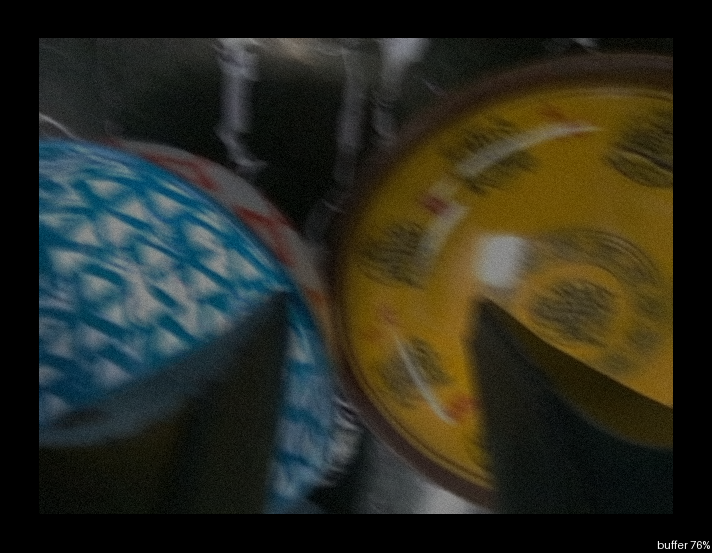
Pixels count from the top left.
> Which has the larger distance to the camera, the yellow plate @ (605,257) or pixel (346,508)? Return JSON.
{"estimate": "pixel (346,508)"}
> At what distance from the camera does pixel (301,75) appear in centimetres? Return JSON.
{"estimate_cm": 16.6}
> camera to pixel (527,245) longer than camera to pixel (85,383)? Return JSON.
{"estimate": false}
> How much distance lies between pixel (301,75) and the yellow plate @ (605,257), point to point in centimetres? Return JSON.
{"estimate_cm": 10.0}
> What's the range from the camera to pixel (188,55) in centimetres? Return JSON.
{"estimate_cm": 17.2}
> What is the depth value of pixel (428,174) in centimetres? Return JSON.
{"estimate_cm": 16.0}
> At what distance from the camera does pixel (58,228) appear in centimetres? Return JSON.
{"estimate_cm": 17.8}
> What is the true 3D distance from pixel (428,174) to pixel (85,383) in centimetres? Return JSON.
{"estimate_cm": 12.9}
